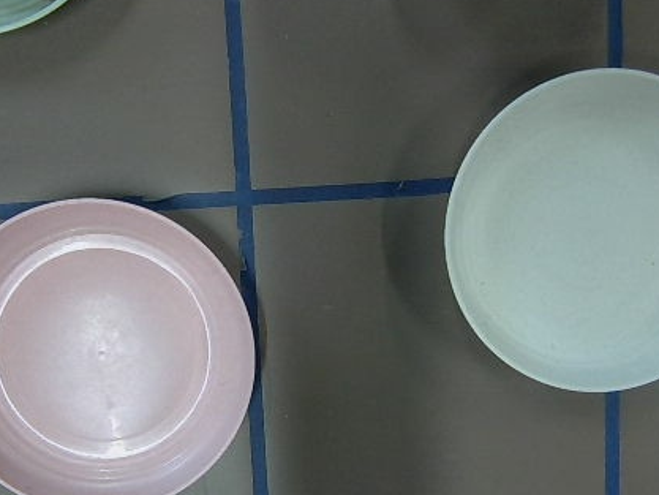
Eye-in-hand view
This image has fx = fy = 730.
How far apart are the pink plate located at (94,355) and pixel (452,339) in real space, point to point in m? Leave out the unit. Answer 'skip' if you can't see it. 0.240
